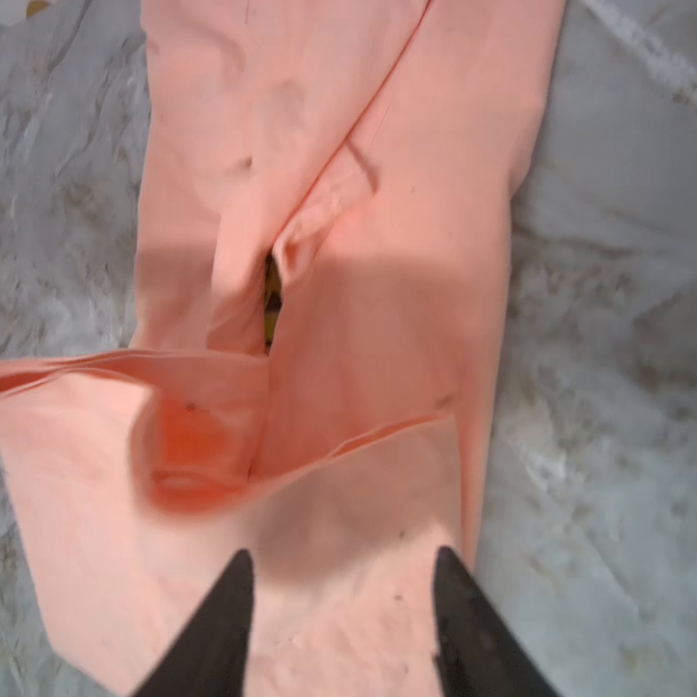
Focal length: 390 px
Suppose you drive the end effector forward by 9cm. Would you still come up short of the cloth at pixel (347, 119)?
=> yes
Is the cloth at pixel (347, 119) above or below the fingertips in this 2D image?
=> above
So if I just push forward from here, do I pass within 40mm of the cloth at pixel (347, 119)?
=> no
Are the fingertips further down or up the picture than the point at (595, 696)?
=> up
